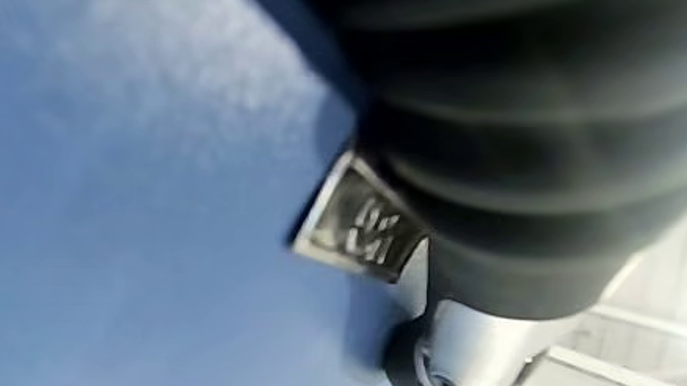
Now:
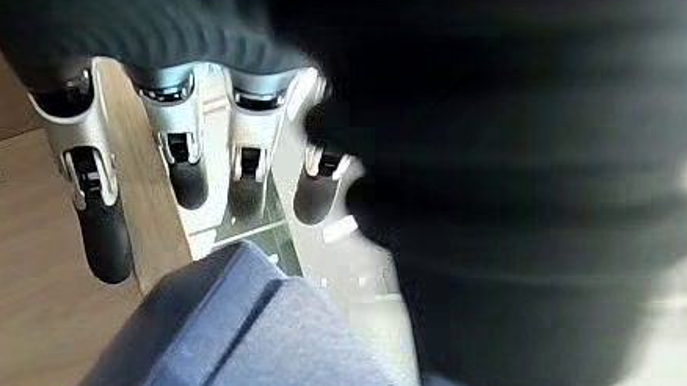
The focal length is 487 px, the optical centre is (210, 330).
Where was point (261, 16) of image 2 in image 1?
on the gripper
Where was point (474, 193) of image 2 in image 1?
on the gripper
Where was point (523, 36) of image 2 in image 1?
on the gripper
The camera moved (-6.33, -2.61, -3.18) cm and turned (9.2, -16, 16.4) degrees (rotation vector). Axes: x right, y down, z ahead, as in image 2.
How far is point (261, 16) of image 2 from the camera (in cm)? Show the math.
In image 1: it moves with the camera, so can't triangulate
Estimated depth ≈ 6.5 cm
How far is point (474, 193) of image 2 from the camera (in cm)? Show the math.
In image 1: it moves with the camera, so can't triangulate
Estimated depth ≈ 5.8 cm
